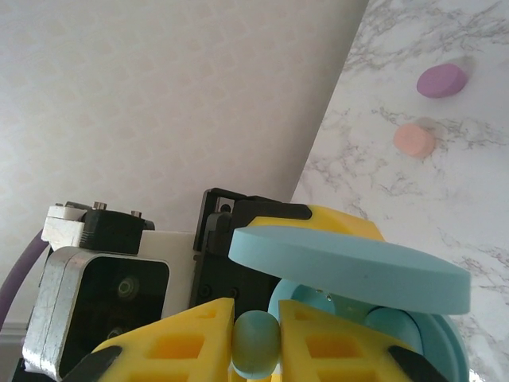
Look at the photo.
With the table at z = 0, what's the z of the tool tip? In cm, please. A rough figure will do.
~34 cm.
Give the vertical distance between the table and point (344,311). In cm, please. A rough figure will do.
~32 cm.
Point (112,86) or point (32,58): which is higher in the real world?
Point (32,58).
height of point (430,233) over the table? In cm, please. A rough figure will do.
~0 cm.
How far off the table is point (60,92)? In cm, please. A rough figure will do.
~50 cm.
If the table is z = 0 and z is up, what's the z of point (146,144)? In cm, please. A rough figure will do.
~34 cm.
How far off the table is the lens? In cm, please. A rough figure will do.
~39 cm.
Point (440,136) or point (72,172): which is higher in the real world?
Point (72,172).
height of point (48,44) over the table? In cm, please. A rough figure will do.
~53 cm.
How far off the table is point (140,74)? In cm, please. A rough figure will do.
~38 cm.
